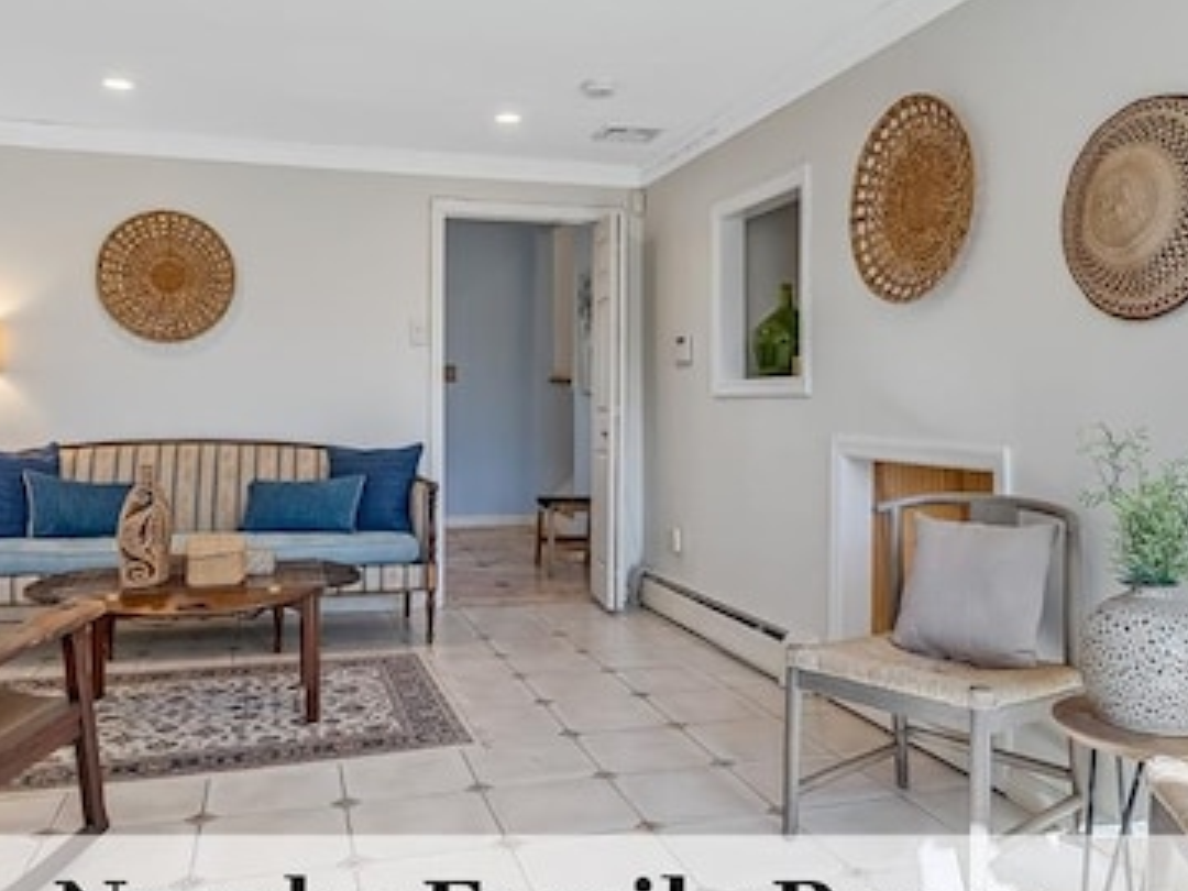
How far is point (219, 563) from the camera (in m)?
3.301
